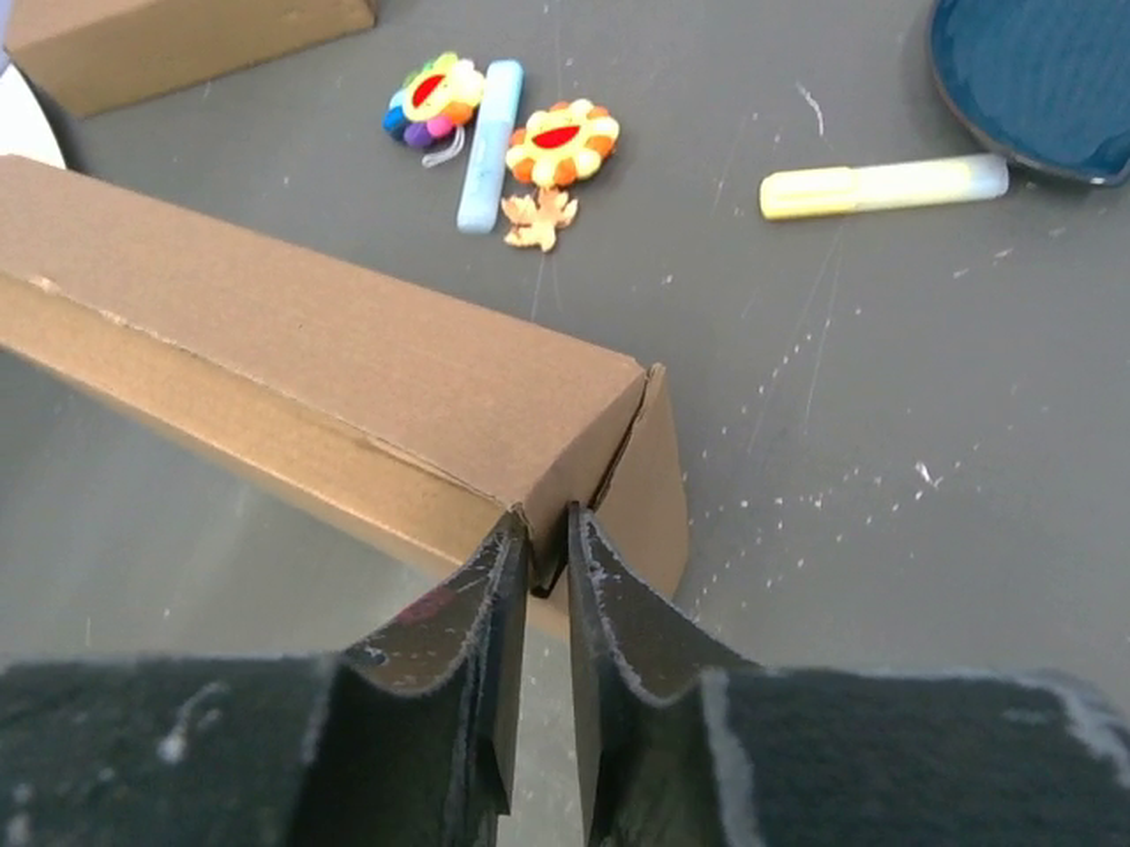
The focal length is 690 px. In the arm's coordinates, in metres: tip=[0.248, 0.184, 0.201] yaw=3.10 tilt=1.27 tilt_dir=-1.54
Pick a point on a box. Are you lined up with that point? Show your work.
Box: at (410, 413)
Where the gripper would land, going straight down: (549, 525)
Offset right in the picture ≈ -0.033 m
Offset up in the picture ≈ 0.028 m
Picture right, in the arm's axes = (cos(yaw), sin(yaw)) = (cos(3.10), sin(3.10)) = (-0.999, 0.042)
Picture up, in the arm's axes = (-sin(yaw), cos(yaw)) = (-0.042, -0.999)
Move = offset right · picture right + offset up · picture up = -0.033 · (-0.999, 0.042) + 0.028 · (-0.042, -0.999) = (0.032, -0.029) m
New position = tip + move = (0.248, 0.184) + (0.032, -0.029) = (0.280, 0.155) m
Distance to move = √(0.032² + (-0.029)²) = 0.043 m
Lined up (within 0.02 m)? 0.043 ≥ 0.02, so no
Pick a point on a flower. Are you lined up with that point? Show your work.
Flower: at (562, 145)
Where the gripper would land, going straight down: (549, 525)
Offset right in the picture ≈ -0.034 m
Offset up in the picture ≈ 0.264 m
Picture right, in the arm's axes = (cos(yaw), sin(yaw)) = (cos(3.10), sin(3.10)) = (-0.999, 0.042)
Picture up, in the arm's axes = (-sin(yaw), cos(yaw)) = (-0.042, -0.999)
Move = offset right · picture right + offset up · picture up = -0.034 · (-0.999, 0.042) + 0.264 · (-0.042, -0.999) = (0.023, -0.265) m
New position = tip + move = (0.248, 0.184) + (0.023, -0.265) = (0.271, -0.081) m
Distance to move = √(0.023² + (-0.265)²) = 0.266 m
Lined up (within 0.02 m)? 0.266 ≥ 0.02, so no
